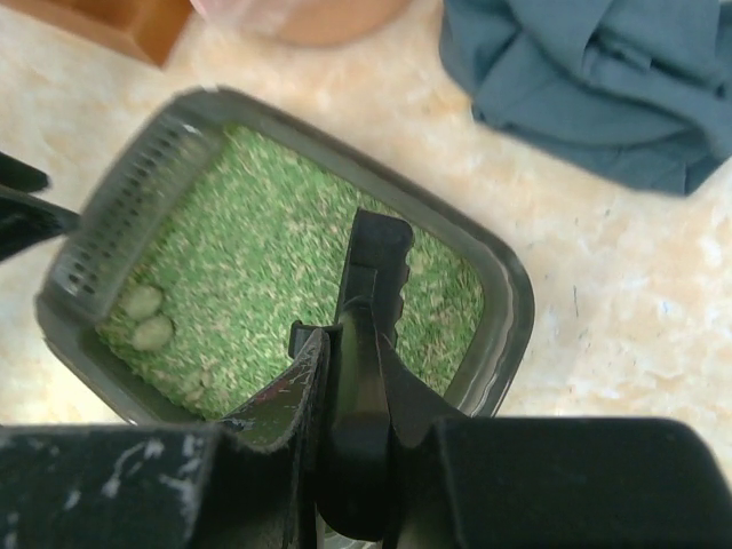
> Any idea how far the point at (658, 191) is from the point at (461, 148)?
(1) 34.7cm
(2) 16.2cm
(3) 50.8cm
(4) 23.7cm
2
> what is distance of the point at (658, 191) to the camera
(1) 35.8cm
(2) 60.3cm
1
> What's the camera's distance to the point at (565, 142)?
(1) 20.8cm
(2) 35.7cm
2
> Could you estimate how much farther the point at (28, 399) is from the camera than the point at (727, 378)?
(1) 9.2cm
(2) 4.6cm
1
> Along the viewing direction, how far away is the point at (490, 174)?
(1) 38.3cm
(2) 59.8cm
1
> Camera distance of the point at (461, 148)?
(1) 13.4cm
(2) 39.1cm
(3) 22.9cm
2
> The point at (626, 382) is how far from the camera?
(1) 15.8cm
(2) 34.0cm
2
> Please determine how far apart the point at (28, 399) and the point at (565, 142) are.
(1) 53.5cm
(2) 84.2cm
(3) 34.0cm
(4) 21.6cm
1
